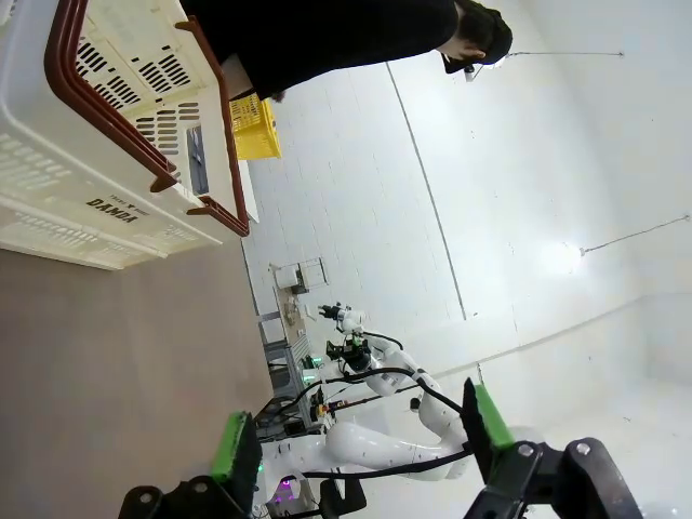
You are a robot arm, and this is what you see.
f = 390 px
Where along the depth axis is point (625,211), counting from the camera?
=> 151.9 in.
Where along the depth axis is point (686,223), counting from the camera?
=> 118.3 in.
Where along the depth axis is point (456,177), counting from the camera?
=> 165.8 in.
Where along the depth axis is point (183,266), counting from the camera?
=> 29.4 in.
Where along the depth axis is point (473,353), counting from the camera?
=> 161.2 in.
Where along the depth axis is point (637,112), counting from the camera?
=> 127.7 in.
